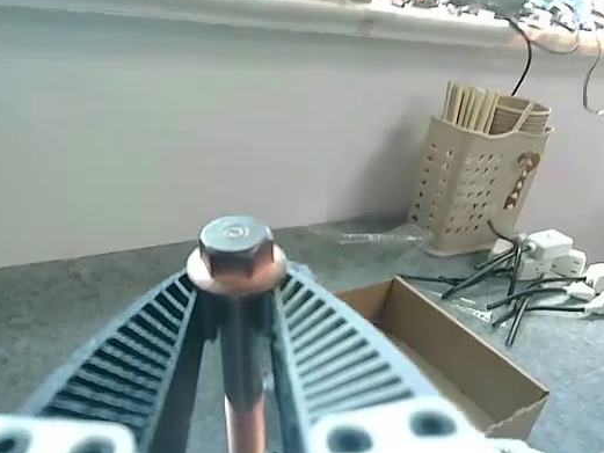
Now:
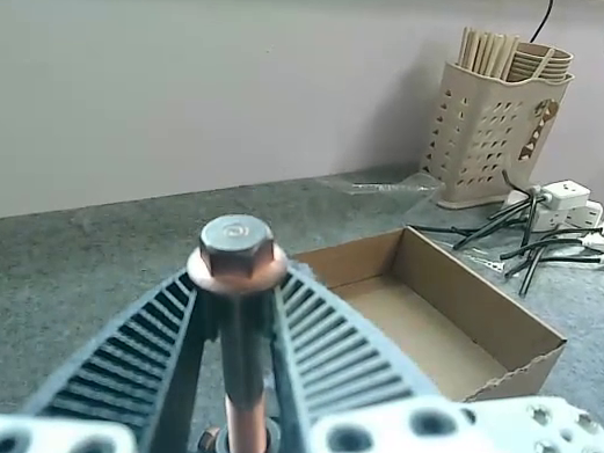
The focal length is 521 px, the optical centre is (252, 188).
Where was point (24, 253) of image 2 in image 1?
[23, 303]
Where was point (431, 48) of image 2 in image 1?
[417, 102]
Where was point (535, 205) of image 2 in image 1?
[519, 254]
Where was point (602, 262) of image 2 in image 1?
[586, 311]
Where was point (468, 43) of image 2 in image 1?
[452, 97]
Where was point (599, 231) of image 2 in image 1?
[583, 279]
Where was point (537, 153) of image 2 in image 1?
[521, 202]
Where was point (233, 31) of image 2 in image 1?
[229, 89]
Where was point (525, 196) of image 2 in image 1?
[511, 245]
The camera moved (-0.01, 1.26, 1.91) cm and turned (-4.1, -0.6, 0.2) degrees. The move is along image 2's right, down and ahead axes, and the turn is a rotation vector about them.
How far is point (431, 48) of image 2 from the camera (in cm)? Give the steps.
In image 1: (417, 102)
Lens distortion: small
With the camera's turn undone = (417, 102) rotated by (4.1, 0.6, -0.2) degrees = (425, 62)
Disparity in y = 62 − 48 = 14 px
Pixels from centre = 62 − 188 = -126 px
Depth = (focal length × move down − pixels from centre × move ahead) / disparity = (521 × 1.26 − (-126) × 1.91) / 14 = (656.46 − (-240.66)) / 14 = 897.12 / 14 = 64.1 cm
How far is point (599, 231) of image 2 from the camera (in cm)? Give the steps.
In image 1: (583, 279)
Lens distortion: small
With the camera's turn undone = (583, 279) rotated by (4.1, 0.6, -0.2) degrees = (588, 240)
Disparity in x = 588 − 599 = -11 px
Pixels from centre = 588 − 252 = 336 px
Depth = (focal length × move right − pixels from centre × move ahead) / disparity = (521 × (-0.01) − 336 × 1.91) / (-11) = (-5.21 − 641.76) / (-11) = -646.97 / (-11) = 58.8 cm
